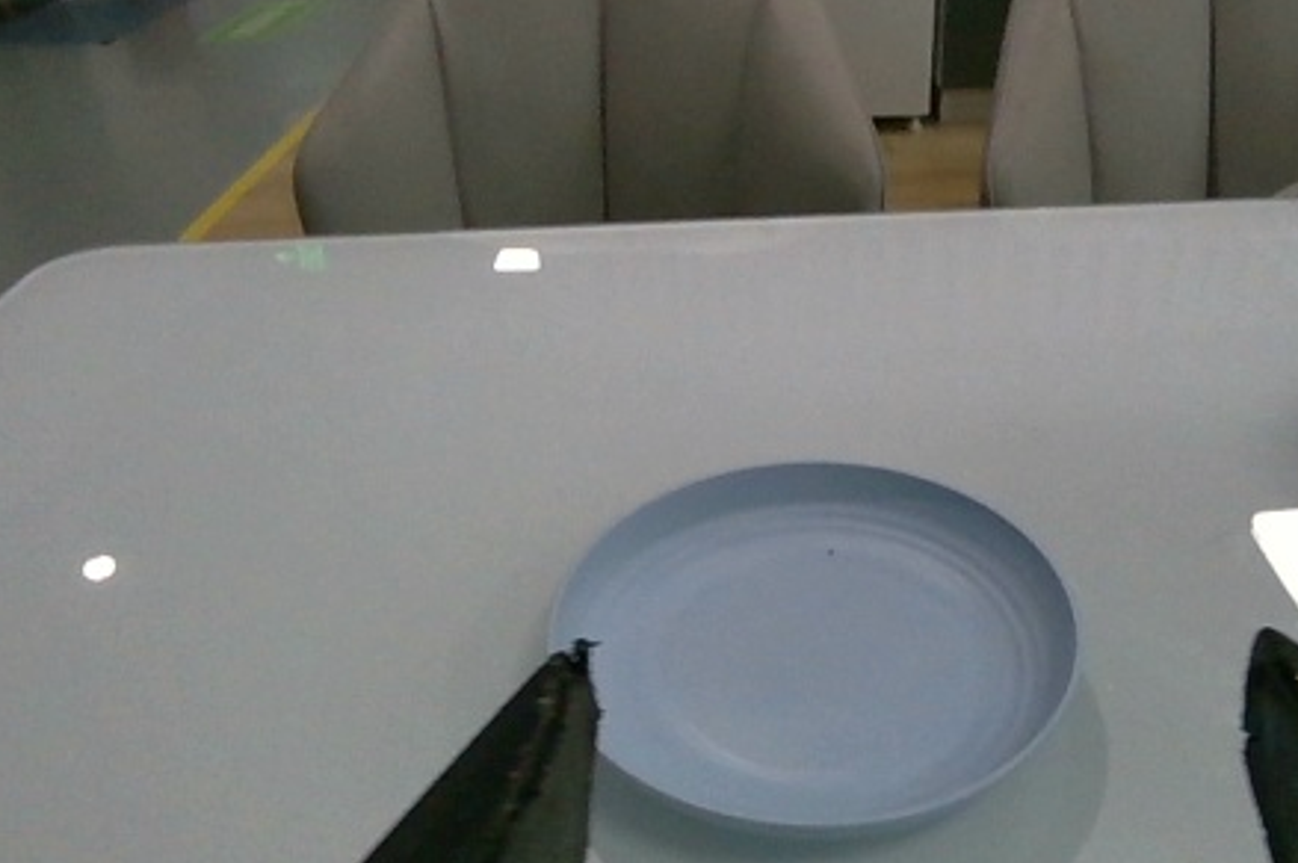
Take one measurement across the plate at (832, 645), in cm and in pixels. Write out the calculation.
Physical size ~ 18.2 cm
Edge pixels: (595, 648), (1077, 648)
Size in the image = 1077 - 595 = 482 px
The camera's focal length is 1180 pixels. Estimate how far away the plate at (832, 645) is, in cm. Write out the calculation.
Depth = focal length * physical size / size in the image = 1180 * 18.2 / 482 = 44.6 cm
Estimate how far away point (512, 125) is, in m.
1.00
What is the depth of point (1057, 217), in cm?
83.9
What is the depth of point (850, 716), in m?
0.43
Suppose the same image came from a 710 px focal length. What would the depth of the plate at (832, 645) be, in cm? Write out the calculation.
Depth = focal length * physical size / size in the image = 710 * 18.2 / 482 = 26.8 cm
